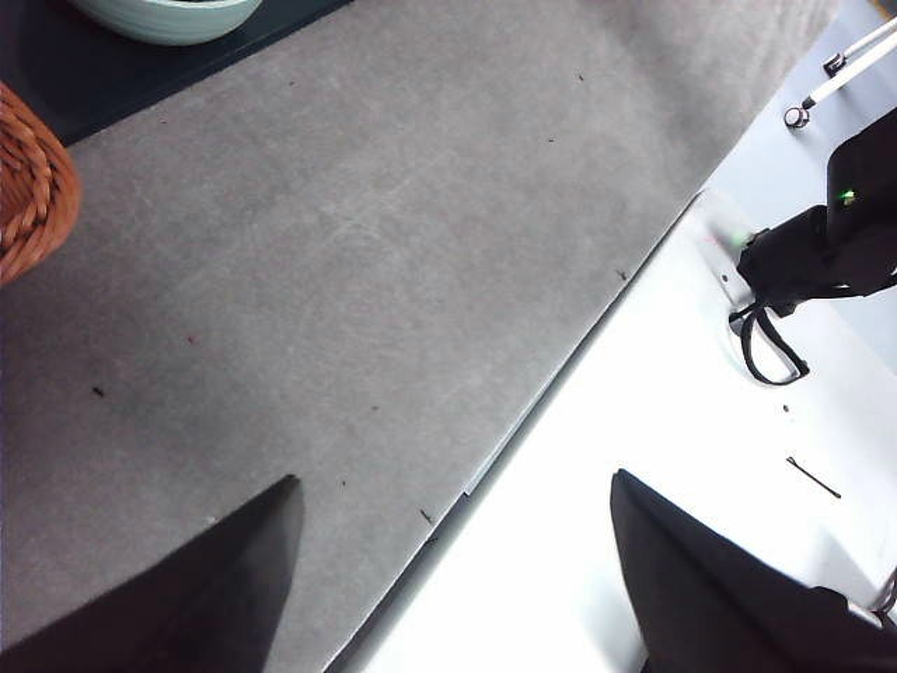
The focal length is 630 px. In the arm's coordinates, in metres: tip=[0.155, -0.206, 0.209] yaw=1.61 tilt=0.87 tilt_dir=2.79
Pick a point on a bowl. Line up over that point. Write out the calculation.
Bowl: at (157, 21)
Where the gripper would land: (284, 569)
Offset right in the picture ≈ -0.091 m
Offset up in the picture ≈ 0.219 m
Picture right, in the arm's axes = (cos(yaw), sin(yaw)) = (cos(1.61), sin(1.61)) = (-0.039, 0.999)
Picture up, in the arm's axes = (-sin(yaw), cos(yaw)) = (-0.999, -0.039)
Move = offset right * picture right + offset up * picture up = -0.091 * (-0.039, 0.999) + 0.219 * (-0.999, -0.039) = (-0.215, -0.099) m
New position = tip + move = (0.155, -0.206) + (-0.215, -0.099) = (-0.060, -0.305) m
Distance to move = sqrt((-0.215)^2 + (-0.099)^2) = 0.237 m
Lined up already (within 0.02 m)? 0.237 >= 0.02, so no
